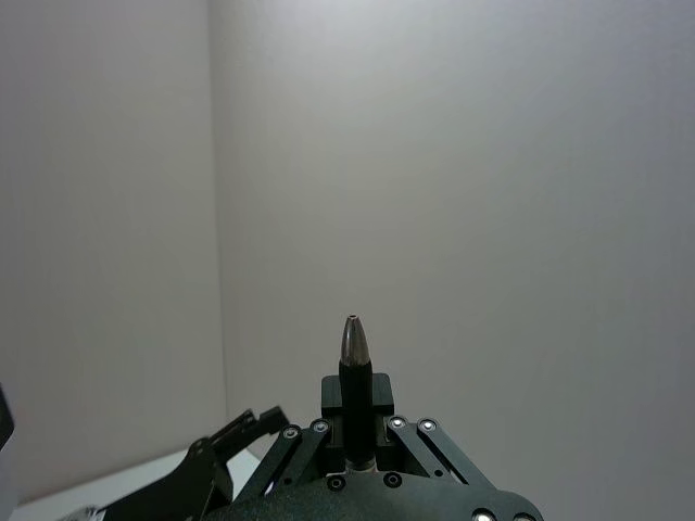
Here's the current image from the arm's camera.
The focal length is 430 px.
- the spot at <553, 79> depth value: 353 mm.
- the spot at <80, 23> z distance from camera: 791 mm.
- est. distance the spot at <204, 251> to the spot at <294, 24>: 542 mm.
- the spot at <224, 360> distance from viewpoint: 1034 mm.
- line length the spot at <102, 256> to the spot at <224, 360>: 367 mm.
